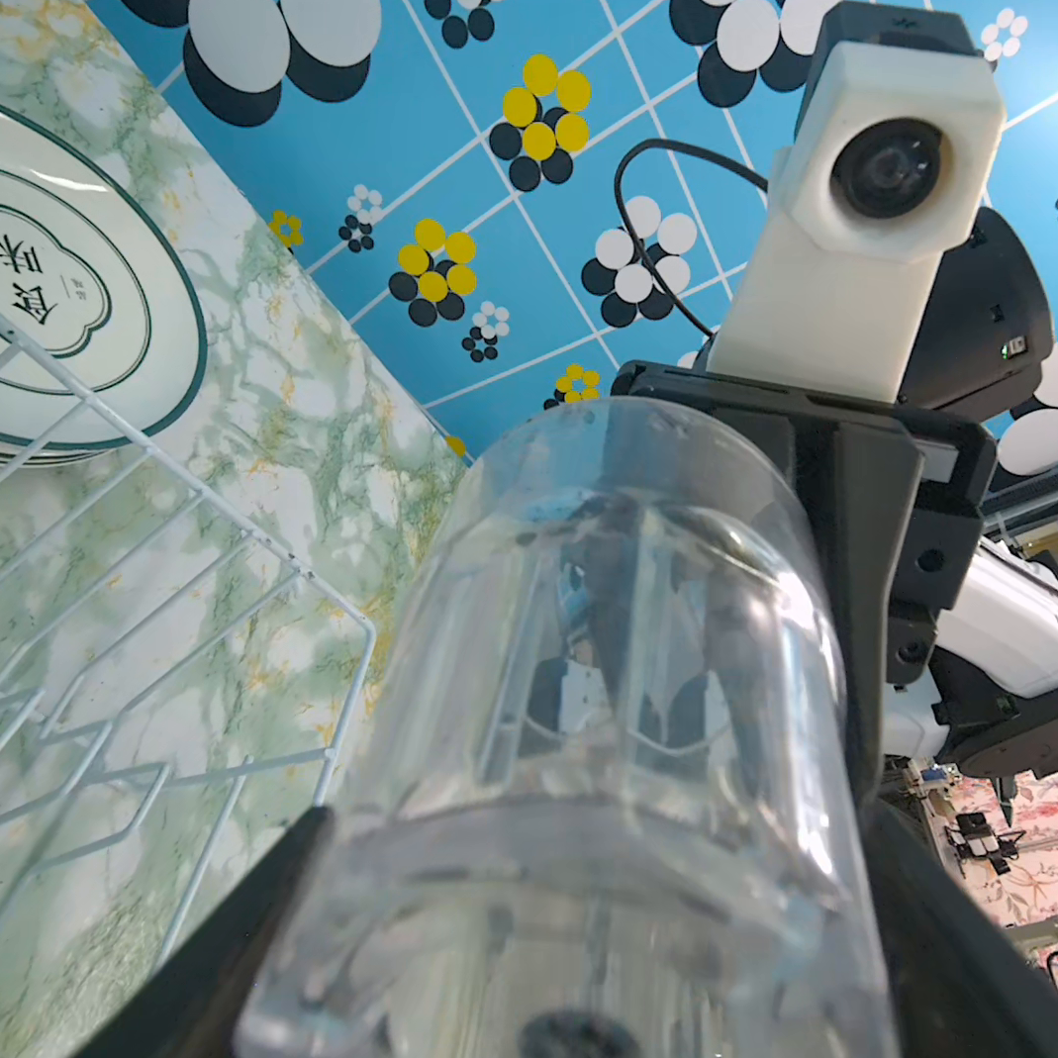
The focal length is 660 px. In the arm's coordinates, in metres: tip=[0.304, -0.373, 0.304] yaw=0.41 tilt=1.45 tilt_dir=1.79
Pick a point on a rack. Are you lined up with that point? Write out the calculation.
Rack: at (32, 726)
Where the gripper would land if lowered straight down: left of the picture
Error right in the picture ≈ 0.005 m
Error up in the picture ≈ 0.114 m
Picture right, in the arm's axes = (cos(yaw), sin(yaw)) = (cos(0.41), sin(0.41)) = (0.917, 0.399)
Picture up, in the arm's axes = (-sin(yaw), cos(yaw)) = (-0.399, 0.917)
Move = error right · picture right + error up · picture up = 0.005 · (0.917, 0.399) + 0.114 · (-0.399, 0.917) = (-0.041, 0.107) m
Target = tip + move = (0.304, -0.373) + (-0.041, 0.107) = (0.263, -0.266) m
Distance to move = √((-0.041)² + 0.107²) = 0.115 m
Lined up (within 0.02 m)? 0.115 ≥ 0.02, so no
